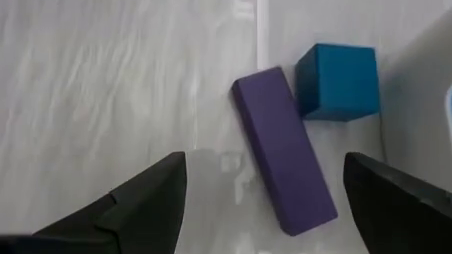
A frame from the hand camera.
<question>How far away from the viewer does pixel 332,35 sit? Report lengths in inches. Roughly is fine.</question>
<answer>about 7 inches</answer>
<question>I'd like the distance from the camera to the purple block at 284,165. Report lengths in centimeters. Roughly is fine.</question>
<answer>about 15 centimeters</answer>
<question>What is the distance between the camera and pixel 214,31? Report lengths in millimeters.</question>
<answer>about 173 millimeters</answer>
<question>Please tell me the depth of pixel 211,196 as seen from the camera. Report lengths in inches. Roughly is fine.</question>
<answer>about 6 inches</answer>
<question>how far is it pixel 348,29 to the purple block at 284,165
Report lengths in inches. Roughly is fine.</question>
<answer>about 4 inches</answer>
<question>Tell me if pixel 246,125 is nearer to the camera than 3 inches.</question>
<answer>no</answer>
